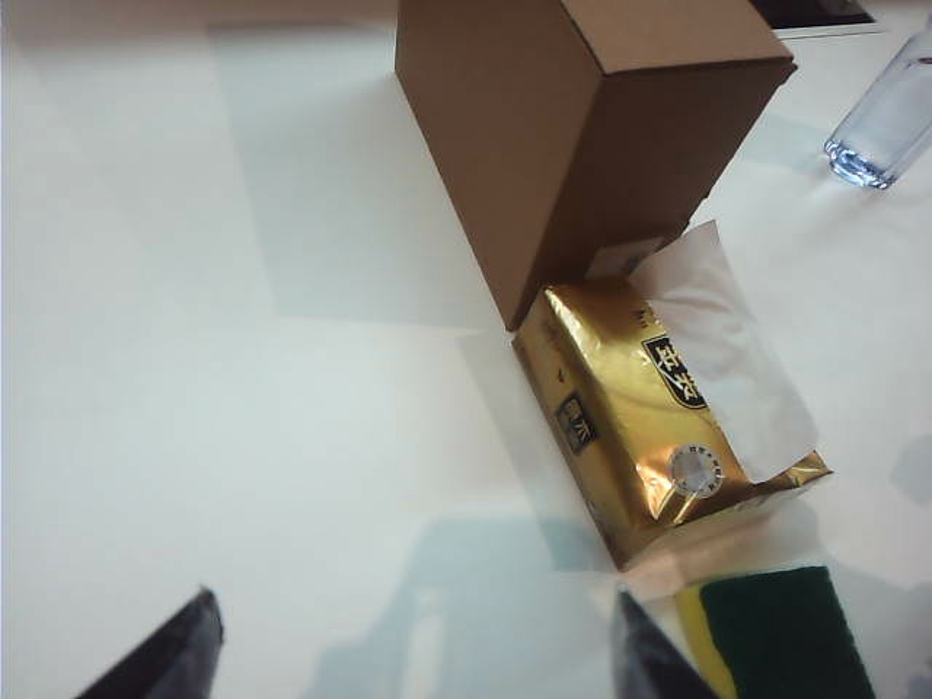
**Work out where to send the fingers, relative to themselves, to reach the brown cardboard box at (x=583, y=131). Roughly is fine.**
From the current fingertip position, the brown cardboard box at (x=583, y=131) is reached by moving 5 cm to the right, 3 cm up and 21 cm forward.

**How far must the end effector move forward until its tips are level with the gold tissue pack at (x=641, y=423)? Roughly is fine.**
Measured along the approach axis, the fingertips are short of the gold tissue pack at (x=641, y=423) by 18 cm.

**Would you say the gold tissue pack at (x=641, y=423) is left or right of the gripper?**
The lateral correction needed for the gold tissue pack at (x=641, y=423) is to the right.

